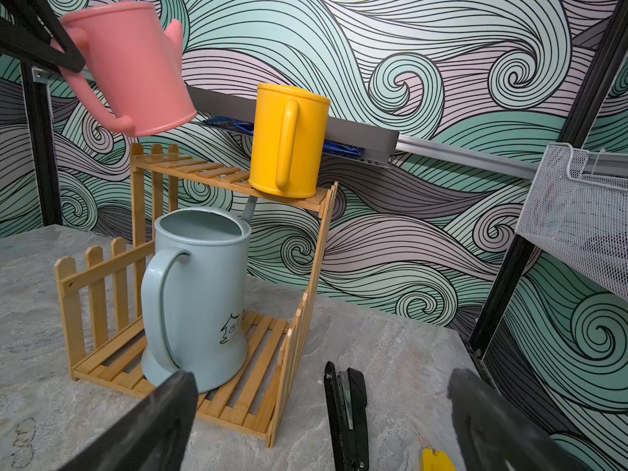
Input: For the pink can and the spot at (597, 330), whose distance to the camera is larger? Reply in plain English. Answer 'skip' if you can't see it.
Output: From the camera's viewpoint, the farther of the pink can and the spot at (597, 330) is the spot at (597, 330).
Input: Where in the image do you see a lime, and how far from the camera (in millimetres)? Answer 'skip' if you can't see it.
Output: skip
